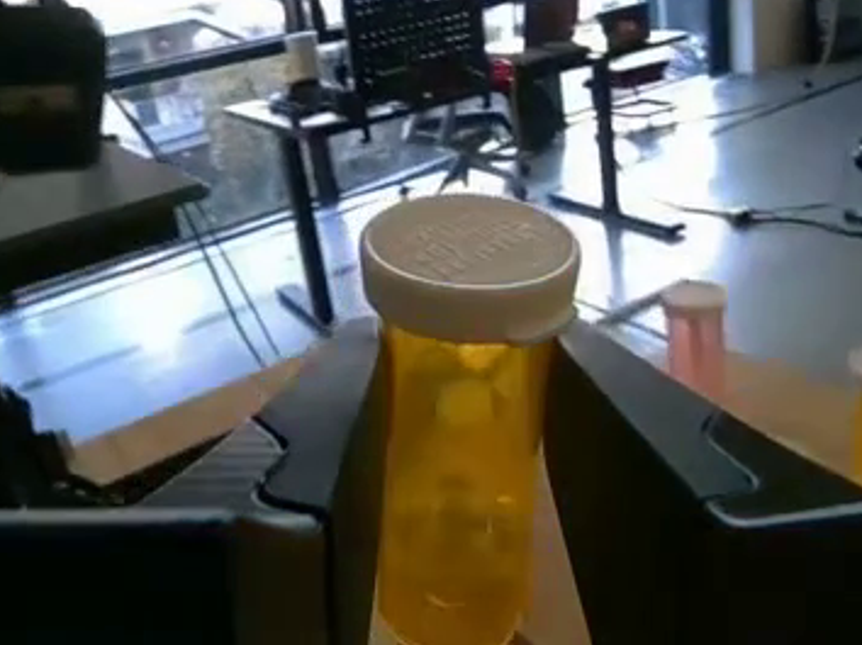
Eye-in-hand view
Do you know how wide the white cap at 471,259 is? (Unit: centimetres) Around 2.5 cm.
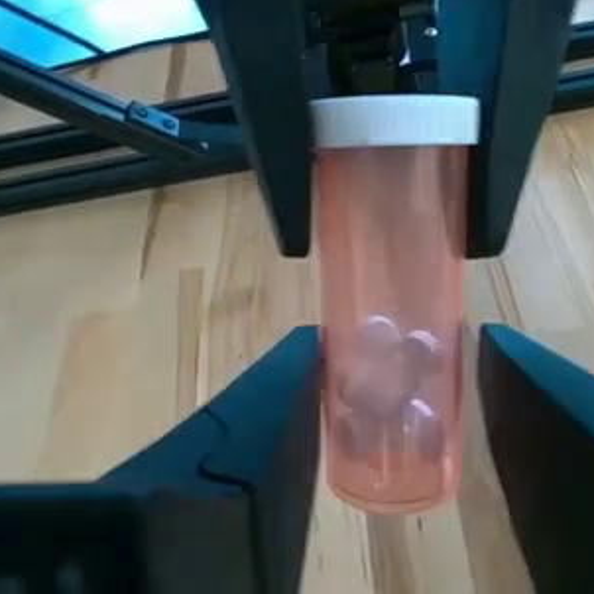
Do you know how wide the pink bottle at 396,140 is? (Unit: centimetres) Around 2.2 cm.
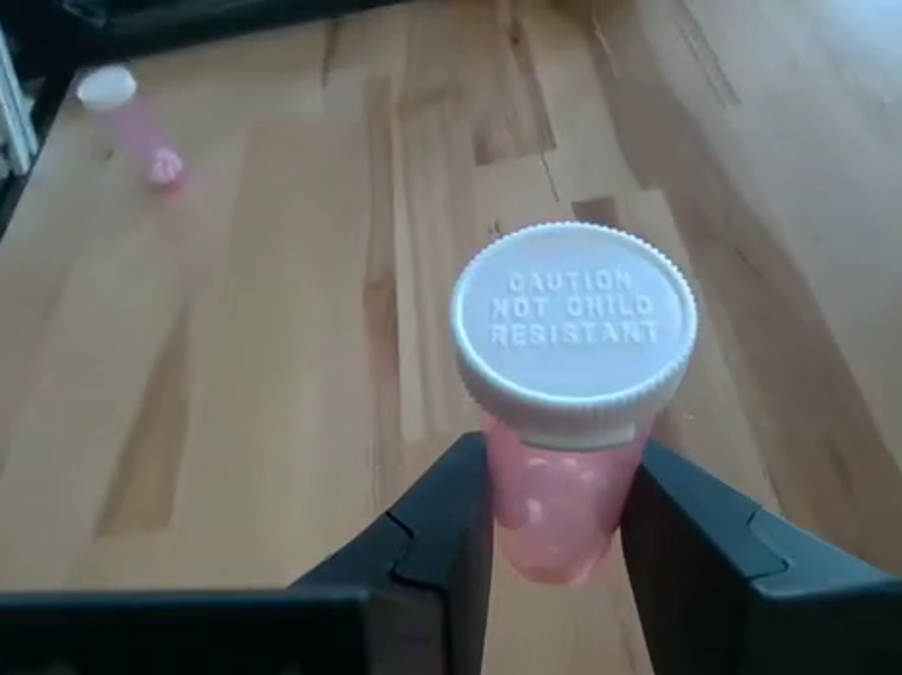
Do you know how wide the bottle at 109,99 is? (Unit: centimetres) Around 2.5 cm.
